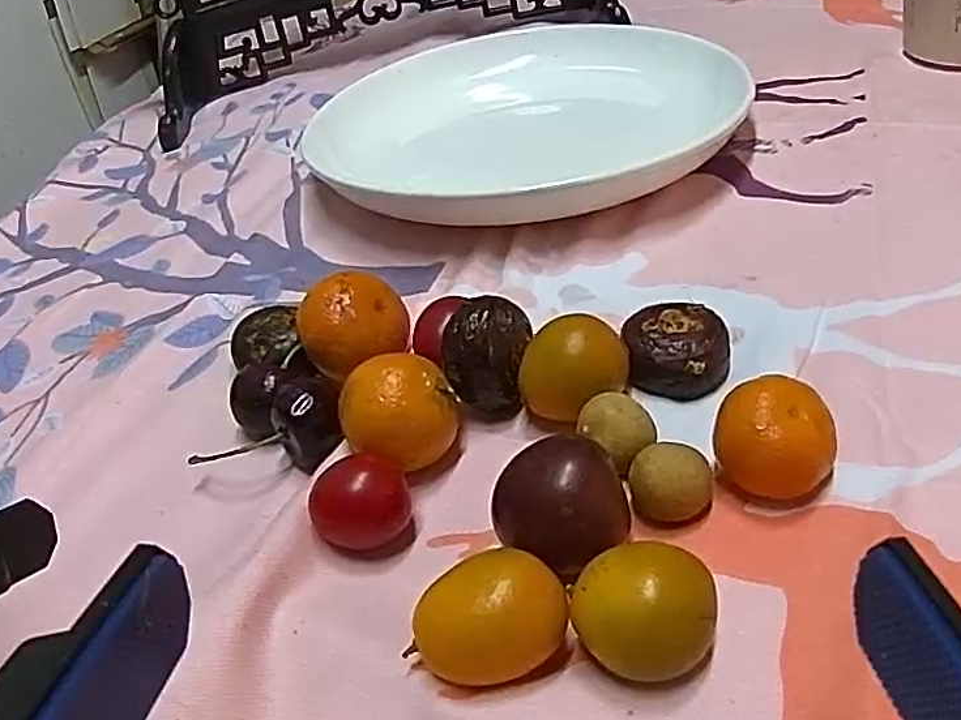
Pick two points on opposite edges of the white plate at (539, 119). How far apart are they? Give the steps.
True size ≈ 25.1 cm
Edges: (300, 154), (752, 93)
Size in the image = sqrt((752 - 300)^2 + (154 - 93)^2) = 456 px
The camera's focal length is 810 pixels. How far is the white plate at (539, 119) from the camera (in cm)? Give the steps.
Depth = focal length * true size / size in the image = 810 * 25.1 / 456 = 44.6 cm
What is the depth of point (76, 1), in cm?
134.1
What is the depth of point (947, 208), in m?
0.341
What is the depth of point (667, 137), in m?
0.431
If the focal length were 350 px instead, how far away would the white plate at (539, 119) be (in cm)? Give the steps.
Depth = focal length * true size / size in the image = 350 * 25.1 / 456 = 19.3 cm
